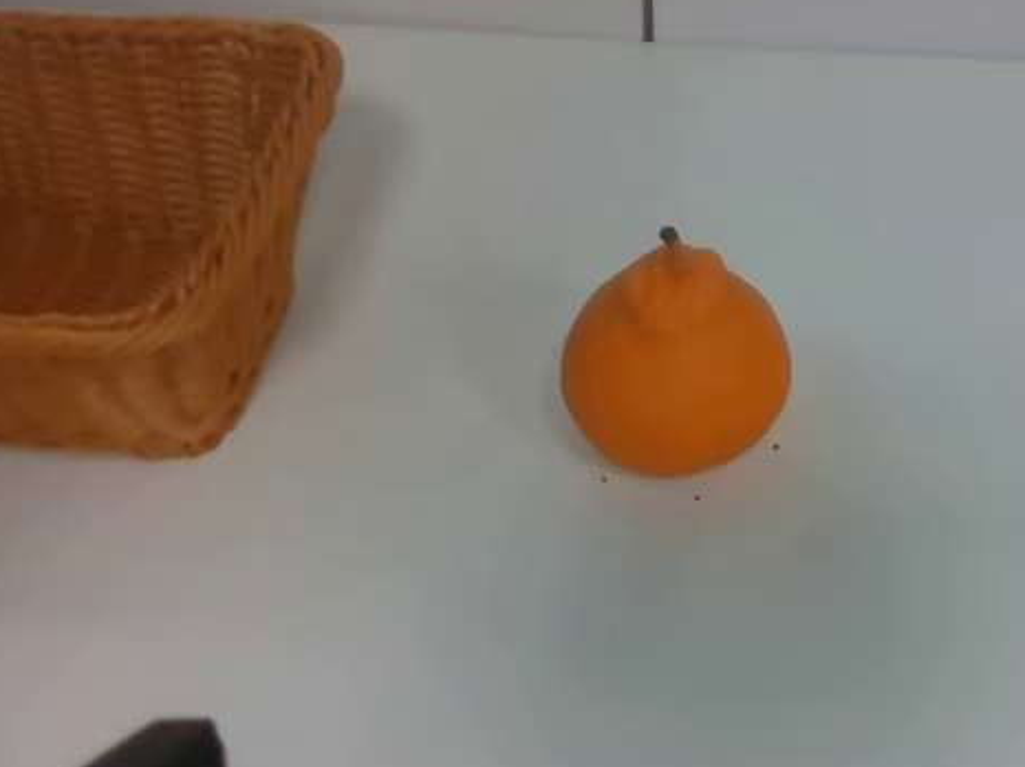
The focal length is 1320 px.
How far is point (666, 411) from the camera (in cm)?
46.0
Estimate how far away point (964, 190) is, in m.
0.596
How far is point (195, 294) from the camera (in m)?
0.439
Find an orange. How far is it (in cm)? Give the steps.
Location: (675, 362)
Endpoints: (596, 447), (753, 290)
Apparent size = sqrt((753 - 596)^2 + (447 - 290)^2) = 222 px
Real size: about 8.1 cm
Distance from the camera = focal length * real size / apparent size = 1320 * 8.1 / 222 = 48.2 cm
